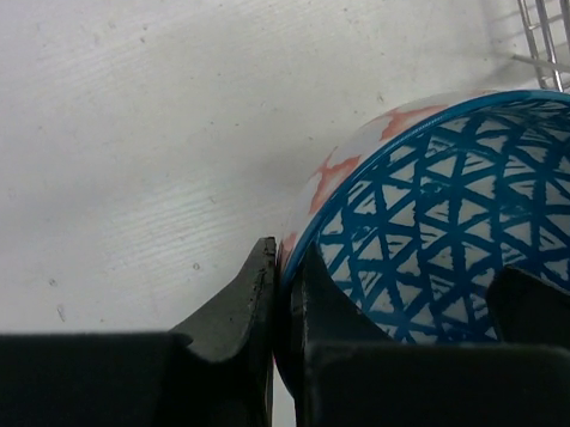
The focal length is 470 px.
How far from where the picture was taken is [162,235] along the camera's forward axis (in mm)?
304

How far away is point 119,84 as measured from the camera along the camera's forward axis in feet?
0.903

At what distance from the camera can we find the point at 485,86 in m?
0.283

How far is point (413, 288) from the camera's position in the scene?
0.564ft

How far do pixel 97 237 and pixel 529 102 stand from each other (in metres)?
0.265

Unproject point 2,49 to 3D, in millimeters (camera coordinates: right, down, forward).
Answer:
(-159, -93, 267)

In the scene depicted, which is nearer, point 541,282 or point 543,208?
point 541,282

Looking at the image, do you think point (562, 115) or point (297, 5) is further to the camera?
point (297, 5)

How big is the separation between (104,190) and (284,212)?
0.112 metres

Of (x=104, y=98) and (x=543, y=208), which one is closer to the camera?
(x=543, y=208)

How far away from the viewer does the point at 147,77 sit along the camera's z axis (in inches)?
10.81

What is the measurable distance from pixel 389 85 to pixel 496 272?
152 mm

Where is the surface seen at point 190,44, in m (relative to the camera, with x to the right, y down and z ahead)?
(-0.054, -0.098, 0.270)

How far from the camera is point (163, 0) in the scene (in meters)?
0.262

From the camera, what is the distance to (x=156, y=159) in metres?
0.289

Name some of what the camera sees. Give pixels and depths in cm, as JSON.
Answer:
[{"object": "counter", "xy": [102, 85], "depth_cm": 27.5}, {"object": "bowl", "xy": [473, 229], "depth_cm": 16.6}]

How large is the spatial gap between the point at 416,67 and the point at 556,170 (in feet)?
0.502

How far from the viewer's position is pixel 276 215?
0.303m
